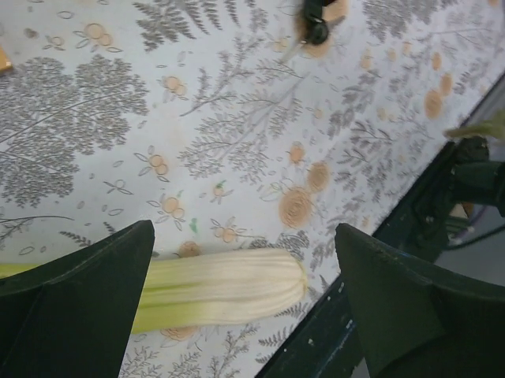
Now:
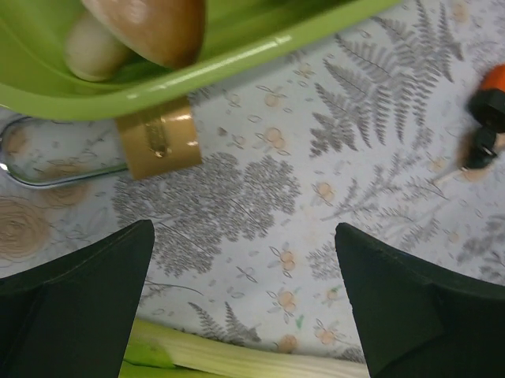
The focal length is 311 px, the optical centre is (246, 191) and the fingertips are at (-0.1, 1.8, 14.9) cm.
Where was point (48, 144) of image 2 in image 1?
out of view
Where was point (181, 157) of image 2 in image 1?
out of view
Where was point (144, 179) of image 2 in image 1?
out of view
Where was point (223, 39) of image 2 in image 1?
out of view
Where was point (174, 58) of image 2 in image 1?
out of view
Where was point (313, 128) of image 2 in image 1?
[139, 20]
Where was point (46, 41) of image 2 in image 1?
out of view
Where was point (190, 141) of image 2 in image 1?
out of view
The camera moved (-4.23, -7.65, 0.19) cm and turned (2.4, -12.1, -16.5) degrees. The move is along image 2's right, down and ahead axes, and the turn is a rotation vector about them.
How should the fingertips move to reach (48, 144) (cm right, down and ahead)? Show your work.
Match in image 1: out of view, so can't triangulate
Estimated depth ≈ 18.6 cm
Right of the camera ≈ -12.0 cm
Down from the camera ≈ -2.9 cm
Offset = (right, down, depth) - fingertips = (-12.0, -2.9, 18.6) - (-0.1, 1.8, 14.9) = (-11.9, -4.7, 3.7) cm
Would closing now pinch that exact spot? no
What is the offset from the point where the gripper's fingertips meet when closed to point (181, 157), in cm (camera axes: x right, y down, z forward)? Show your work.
Match in image 1: out of view, so can't triangulate
Estimated depth ≈ 19.4 cm
Right of the camera = (x - centre x) · depth / focal length = (181 - 246) · 19.4 / 311 = -4.1 cm
Down from the camera = (y - centre y) · depth / focal length = (157 - 191) · 19.4 / 311 = -2.1 cm
Offset = (right, down, depth) - fingertips = (-4.1, -2.1, 19.4) - (-0.1, 1.8, 14.9) = (-4.0, -3.9, 4.5) cm
Would closing now pinch that exact spot? no
